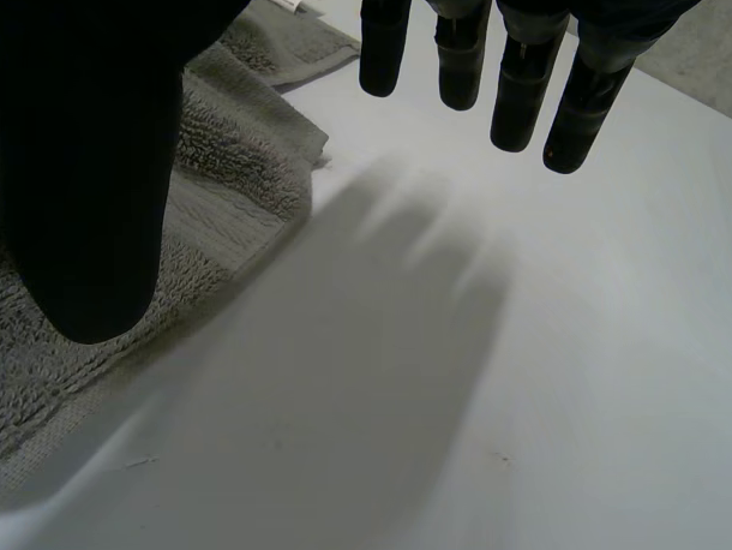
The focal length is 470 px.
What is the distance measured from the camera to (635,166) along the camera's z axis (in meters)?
0.362

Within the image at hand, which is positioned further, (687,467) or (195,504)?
(687,467)

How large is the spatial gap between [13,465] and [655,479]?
7.76 inches

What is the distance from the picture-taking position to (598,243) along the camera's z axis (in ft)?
0.870

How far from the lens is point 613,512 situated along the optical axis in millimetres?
154

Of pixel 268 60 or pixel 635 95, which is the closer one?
pixel 268 60

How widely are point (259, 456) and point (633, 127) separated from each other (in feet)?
1.461

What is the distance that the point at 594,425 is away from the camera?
0.576 ft

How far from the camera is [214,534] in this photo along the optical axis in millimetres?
111

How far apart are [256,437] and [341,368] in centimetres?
3.6

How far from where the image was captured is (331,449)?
5.30 inches

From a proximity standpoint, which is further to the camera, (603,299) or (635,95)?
(635,95)

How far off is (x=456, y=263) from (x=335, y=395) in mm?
91

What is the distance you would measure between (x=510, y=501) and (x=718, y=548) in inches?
3.19

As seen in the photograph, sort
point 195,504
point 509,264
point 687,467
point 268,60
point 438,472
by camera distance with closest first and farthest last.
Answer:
point 195,504
point 438,472
point 687,467
point 509,264
point 268,60

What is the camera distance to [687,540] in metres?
0.157

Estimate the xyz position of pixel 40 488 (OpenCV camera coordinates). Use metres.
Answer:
(-0.074, 0.048, 0.106)

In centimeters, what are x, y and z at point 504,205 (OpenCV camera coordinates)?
(7.5, -3.8, 25.7)

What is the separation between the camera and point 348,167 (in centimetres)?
23.3

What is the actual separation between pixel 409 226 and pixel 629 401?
11.7cm

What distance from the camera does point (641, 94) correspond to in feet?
1.744

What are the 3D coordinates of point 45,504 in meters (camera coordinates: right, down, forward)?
(-0.072, 0.051, 0.104)

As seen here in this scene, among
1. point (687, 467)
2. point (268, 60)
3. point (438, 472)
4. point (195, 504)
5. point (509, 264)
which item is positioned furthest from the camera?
point (268, 60)
